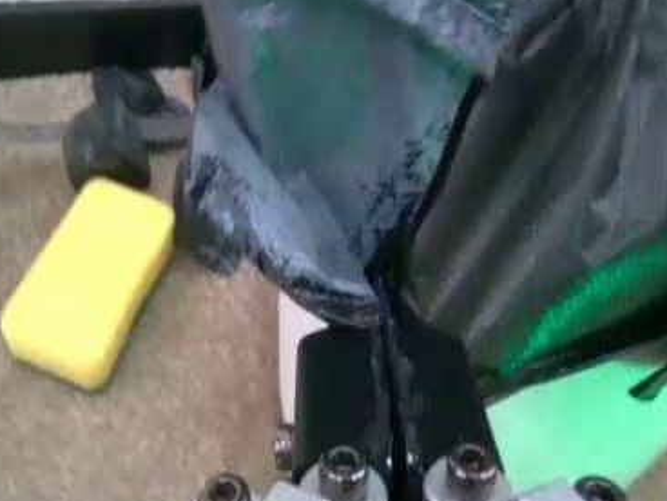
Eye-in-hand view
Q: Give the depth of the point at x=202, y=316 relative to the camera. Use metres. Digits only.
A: 0.394
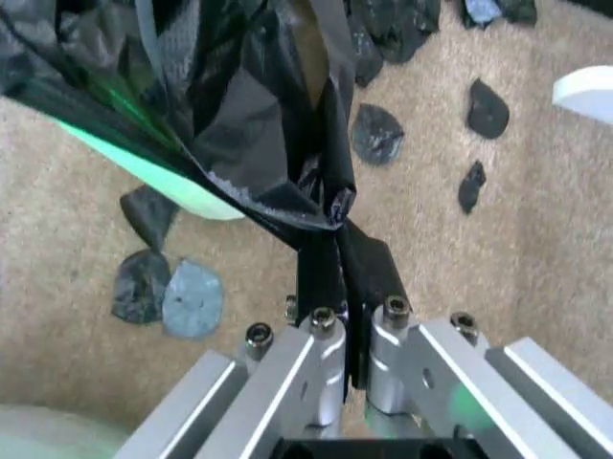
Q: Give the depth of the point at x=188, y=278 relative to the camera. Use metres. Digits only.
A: 0.341
